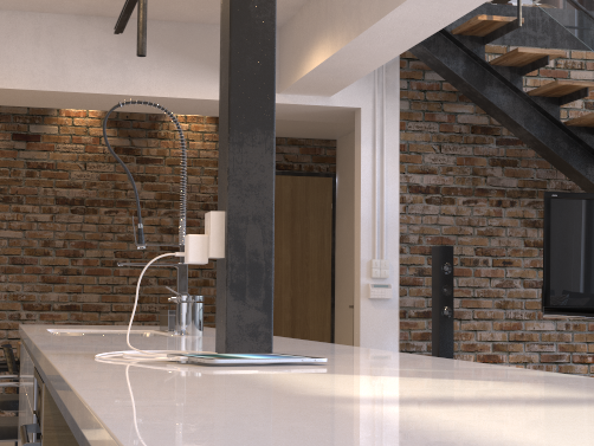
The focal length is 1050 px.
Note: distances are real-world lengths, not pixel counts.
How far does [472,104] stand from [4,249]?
12.3 ft

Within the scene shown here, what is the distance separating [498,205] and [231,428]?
265 inches

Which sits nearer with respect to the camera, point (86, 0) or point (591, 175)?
point (86, 0)

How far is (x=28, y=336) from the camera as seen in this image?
10.00 ft

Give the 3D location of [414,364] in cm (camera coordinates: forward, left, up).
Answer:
(193, -21, -26)

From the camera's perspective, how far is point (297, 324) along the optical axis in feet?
28.9

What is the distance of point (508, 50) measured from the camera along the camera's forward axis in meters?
7.55

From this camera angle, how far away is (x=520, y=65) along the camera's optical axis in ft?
22.7

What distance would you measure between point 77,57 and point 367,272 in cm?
240

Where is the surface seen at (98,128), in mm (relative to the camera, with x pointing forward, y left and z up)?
(8454, 1615, 772)

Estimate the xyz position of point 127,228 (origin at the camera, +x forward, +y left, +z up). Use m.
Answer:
(8.47, 1.38, -0.05)

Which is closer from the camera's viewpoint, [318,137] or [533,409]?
[533,409]

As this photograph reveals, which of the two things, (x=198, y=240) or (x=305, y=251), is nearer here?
(x=198, y=240)

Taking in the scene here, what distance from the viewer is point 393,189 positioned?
724 cm

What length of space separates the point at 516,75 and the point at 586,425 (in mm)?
6184

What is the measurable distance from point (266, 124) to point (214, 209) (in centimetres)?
653

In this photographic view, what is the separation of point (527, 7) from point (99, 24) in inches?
120

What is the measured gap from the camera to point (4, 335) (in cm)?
813

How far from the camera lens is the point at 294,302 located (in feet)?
28.9

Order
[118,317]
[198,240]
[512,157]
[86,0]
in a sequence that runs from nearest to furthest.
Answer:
[198,240]
[86,0]
[512,157]
[118,317]

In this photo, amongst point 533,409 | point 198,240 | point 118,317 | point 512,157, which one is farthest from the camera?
point 118,317

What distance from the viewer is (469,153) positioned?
7413 mm

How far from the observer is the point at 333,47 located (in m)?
5.95
